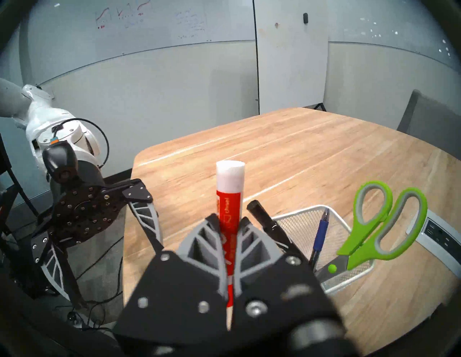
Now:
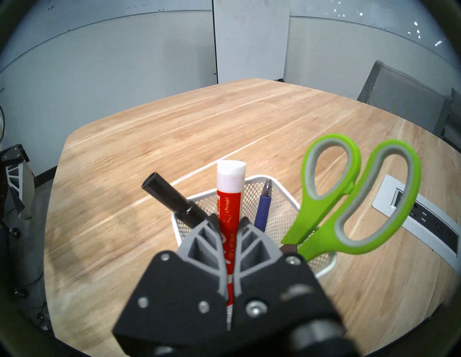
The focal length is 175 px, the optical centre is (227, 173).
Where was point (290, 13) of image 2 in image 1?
[328, 38]
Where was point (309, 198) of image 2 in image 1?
[358, 224]
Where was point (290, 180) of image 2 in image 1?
[339, 206]
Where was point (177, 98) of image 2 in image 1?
[229, 127]
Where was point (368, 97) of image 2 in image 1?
[408, 127]
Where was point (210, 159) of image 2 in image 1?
[265, 184]
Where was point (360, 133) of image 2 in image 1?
[400, 164]
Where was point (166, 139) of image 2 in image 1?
hidden
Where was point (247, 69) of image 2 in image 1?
[288, 95]
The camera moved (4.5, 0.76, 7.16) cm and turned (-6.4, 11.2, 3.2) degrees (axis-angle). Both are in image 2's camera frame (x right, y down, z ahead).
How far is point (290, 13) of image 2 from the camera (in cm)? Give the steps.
In image 1: (328, 38)
Lens distortion: too large to triangulate
Estimated depth ≈ 201.1 cm
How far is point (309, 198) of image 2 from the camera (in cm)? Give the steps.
In image 1: (358, 224)
Lens distortion: too large to triangulate
Estimated depth ≈ 11.8 cm
